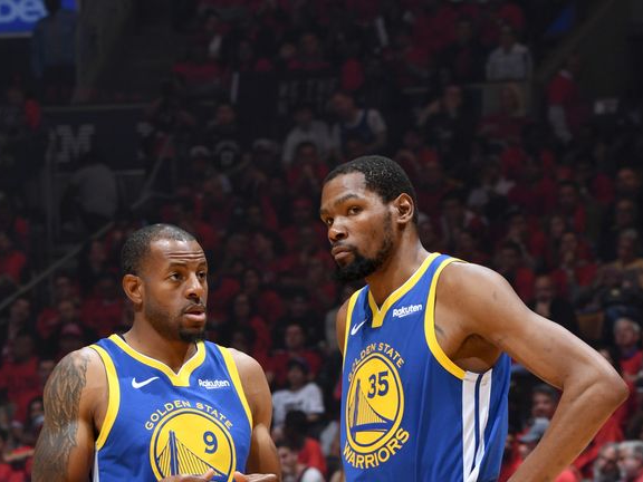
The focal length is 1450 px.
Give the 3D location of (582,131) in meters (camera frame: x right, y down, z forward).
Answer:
(2.71, -1.14, 15.09)

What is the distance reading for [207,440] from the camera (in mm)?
4584

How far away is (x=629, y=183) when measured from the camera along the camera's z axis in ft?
43.9

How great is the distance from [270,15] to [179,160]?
238 cm

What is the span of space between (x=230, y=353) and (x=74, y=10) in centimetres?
1363

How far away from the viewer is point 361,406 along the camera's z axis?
439cm

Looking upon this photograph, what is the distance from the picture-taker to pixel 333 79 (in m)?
16.3

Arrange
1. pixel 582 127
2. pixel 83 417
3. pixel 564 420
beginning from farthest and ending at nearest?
pixel 582 127 → pixel 83 417 → pixel 564 420

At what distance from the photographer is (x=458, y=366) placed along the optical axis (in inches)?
167

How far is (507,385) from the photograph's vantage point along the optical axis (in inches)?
171

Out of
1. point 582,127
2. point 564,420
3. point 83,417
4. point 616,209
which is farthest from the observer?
point 582,127

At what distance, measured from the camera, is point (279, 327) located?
13.1m

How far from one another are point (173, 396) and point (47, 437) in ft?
1.36

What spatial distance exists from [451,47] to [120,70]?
15.3 ft

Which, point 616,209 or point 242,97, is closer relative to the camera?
point 616,209

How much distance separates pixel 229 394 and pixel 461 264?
955 mm

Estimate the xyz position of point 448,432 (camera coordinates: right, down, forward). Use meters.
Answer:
(0.37, 0.55, 4.21)

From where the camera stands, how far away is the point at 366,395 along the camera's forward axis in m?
4.38

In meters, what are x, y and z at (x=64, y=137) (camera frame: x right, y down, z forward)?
(-2.95, -1.18, 16.64)

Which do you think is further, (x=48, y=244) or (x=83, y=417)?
(x=48, y=244)

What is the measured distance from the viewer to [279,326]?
42.9 ft

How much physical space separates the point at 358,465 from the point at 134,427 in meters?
0.72

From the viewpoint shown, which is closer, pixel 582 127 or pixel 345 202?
pixel 345 202
